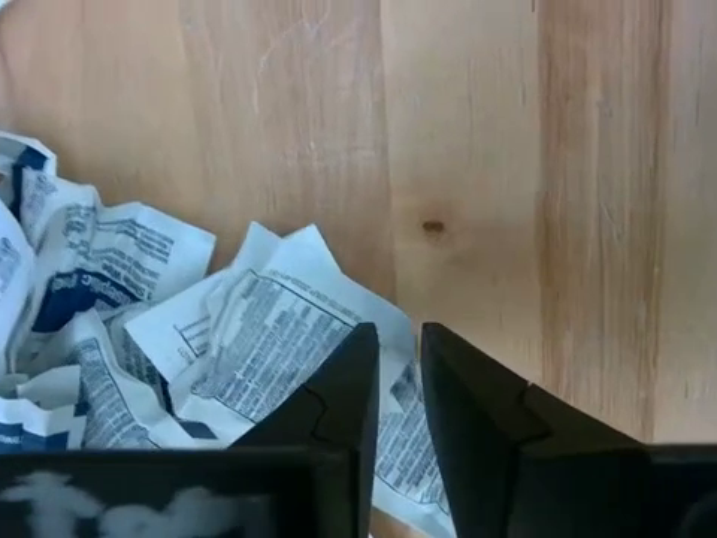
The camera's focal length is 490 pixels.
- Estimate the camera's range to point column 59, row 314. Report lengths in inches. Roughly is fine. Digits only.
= 5
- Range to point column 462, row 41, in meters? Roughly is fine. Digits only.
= 0.10
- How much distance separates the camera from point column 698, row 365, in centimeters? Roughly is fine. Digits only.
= 11
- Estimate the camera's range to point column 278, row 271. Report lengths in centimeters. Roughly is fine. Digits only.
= 11
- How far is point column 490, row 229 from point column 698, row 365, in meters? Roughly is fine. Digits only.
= 0.06
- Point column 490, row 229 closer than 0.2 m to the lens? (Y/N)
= Y
